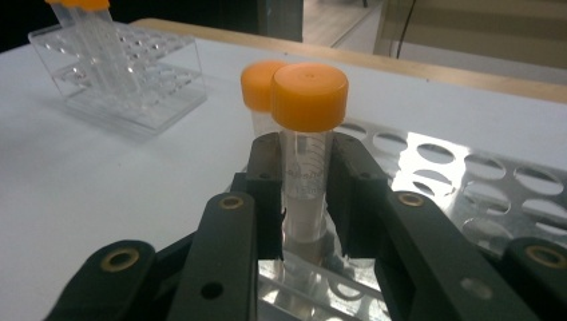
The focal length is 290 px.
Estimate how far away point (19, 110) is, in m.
0.33
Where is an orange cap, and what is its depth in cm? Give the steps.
Position in the image: (309, 87)
Endpoints: (273, 95), (346, 99)
Size in pixels = √((346 − 273)² + (99 − 95)²) = 73 px
Real size ≈ 1.8 cm
Distance from the camera = focal length × real size / size in pixels = 290 × 1.8 / 73 = 7.2 cm
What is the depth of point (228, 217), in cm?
6.7
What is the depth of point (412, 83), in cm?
36.5
